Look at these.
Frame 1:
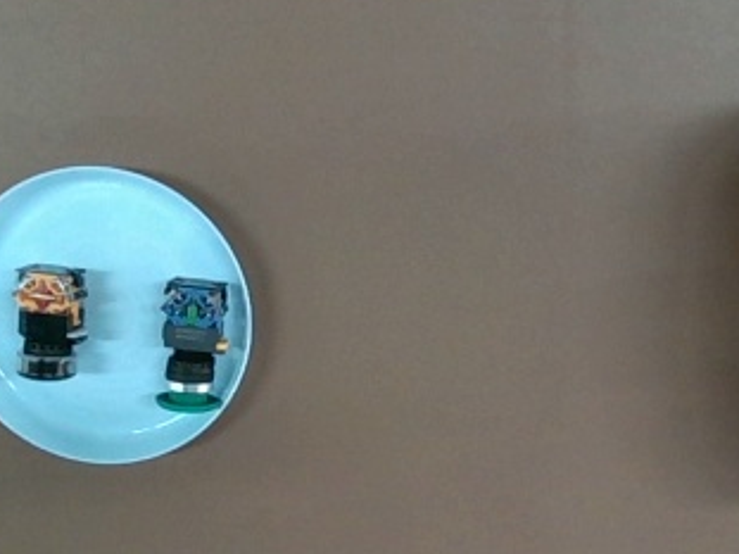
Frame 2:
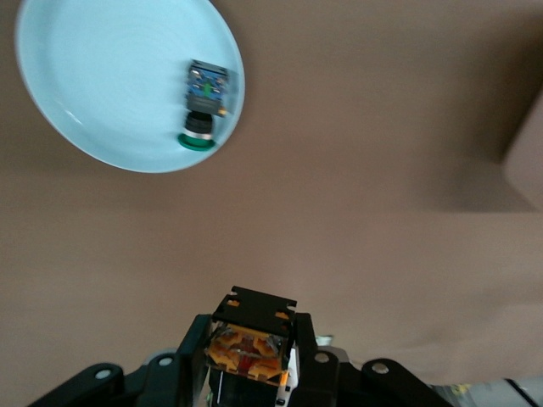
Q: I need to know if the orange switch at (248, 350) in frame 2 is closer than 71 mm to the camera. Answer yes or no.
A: No.
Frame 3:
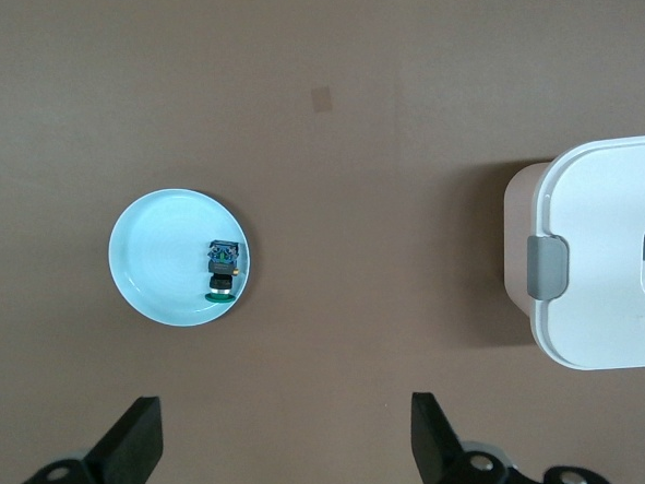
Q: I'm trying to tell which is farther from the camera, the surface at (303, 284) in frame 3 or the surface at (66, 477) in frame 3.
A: The surface at (303, 284) in frame 3.
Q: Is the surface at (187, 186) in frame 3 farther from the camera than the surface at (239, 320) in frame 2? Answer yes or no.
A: Yes.
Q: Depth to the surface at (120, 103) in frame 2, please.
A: Approximately 315 mm.
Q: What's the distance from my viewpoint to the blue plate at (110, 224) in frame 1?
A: Approximately 565 mm.
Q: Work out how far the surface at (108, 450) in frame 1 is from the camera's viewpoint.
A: Approximately 579 mm.
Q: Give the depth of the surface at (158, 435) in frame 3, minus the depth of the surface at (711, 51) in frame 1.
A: -393 mm.
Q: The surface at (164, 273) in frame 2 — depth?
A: Approximately 460 mm.
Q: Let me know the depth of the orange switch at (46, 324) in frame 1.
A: Approximately 547 mm.
